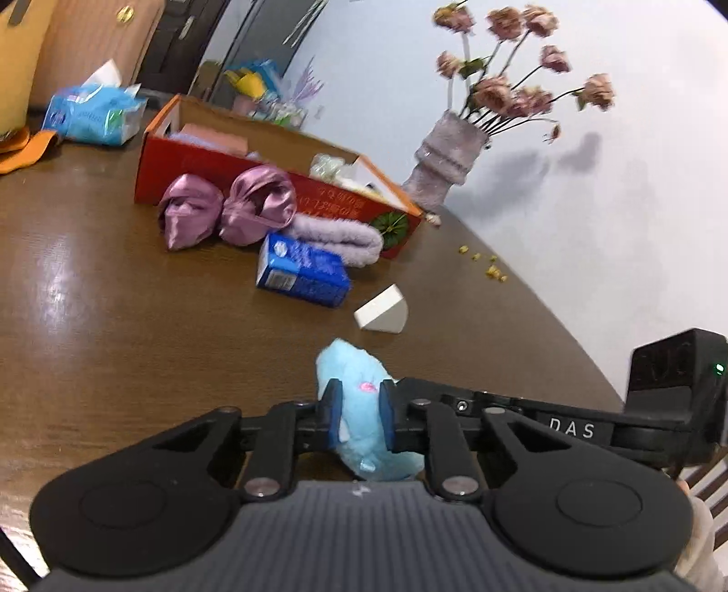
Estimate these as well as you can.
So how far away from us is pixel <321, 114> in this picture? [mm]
1731

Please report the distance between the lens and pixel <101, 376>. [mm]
138

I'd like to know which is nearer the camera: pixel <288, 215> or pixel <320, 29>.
pixel <288, 215>

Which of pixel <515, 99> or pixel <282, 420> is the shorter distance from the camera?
pixel <282, 420>

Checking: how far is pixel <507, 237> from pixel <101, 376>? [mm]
870

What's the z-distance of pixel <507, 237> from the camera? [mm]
810

